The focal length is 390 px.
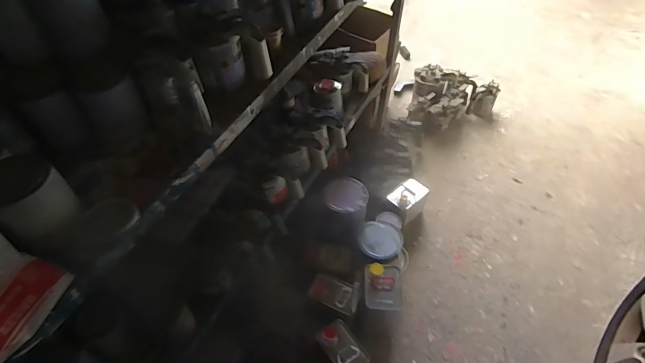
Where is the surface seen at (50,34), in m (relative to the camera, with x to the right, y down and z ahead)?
(-0.475, -0.254, 0.670)

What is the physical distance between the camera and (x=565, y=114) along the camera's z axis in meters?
2.108

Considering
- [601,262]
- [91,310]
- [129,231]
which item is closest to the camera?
[129,231]

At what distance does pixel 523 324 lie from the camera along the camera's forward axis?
1.506 metres

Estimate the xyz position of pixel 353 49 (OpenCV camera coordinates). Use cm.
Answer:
(12.1, -54.1, 166.8)

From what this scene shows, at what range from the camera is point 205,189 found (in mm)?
1091

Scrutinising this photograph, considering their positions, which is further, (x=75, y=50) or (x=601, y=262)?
(x=601, y=262)

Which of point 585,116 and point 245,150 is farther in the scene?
point 585,116

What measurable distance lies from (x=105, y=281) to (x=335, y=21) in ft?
2.760

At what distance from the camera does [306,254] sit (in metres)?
1.425

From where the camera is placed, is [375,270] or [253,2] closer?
[253,2]

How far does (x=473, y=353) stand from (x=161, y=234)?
1.162 metres

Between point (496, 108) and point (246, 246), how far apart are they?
1.747m

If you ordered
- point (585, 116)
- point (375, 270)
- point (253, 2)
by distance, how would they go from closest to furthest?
point (253, 2) < point (375, 270) < point (585, 116)

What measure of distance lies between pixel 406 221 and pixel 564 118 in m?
1.015

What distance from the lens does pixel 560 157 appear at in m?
1.817

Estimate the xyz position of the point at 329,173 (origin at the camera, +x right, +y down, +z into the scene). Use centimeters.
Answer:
(2.9, -3.5, 185.0)

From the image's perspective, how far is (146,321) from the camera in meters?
0.915

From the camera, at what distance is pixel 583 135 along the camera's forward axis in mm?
1903

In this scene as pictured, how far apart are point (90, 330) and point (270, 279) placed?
651 mm

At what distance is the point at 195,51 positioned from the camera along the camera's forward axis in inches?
28.79

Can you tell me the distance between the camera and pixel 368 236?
144.1cm

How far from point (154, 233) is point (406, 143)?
4.700ft
